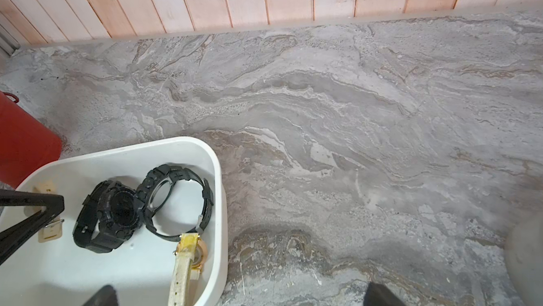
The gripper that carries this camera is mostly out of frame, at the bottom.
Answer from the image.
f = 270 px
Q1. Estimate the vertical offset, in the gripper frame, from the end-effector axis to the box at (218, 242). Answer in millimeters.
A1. 79 mm down

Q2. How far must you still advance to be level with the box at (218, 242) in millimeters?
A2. 105 mm

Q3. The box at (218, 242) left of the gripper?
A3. yes

